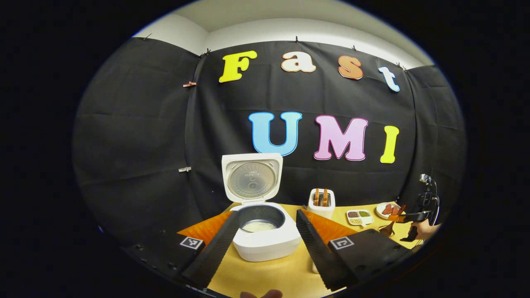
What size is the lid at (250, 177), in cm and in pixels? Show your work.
Actual span ~ 23.7 cm
Edges: (223, 179), (280, 176)
Span in the image = sqrt((280 - 223)**2 + (179 - 176)**2) = 57 px
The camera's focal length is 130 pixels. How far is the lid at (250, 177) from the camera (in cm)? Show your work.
Depth = focal length * actual span / span in the image = 130 * 23.7 / 57 = 54.1 cm
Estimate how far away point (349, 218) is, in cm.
51.6
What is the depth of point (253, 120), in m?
0.820
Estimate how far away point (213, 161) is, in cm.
91.3
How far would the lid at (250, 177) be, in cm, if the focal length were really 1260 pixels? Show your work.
Depth = focal length * actual span / span in the image = 1260 * 23.7 / 57 = 523.9 cm
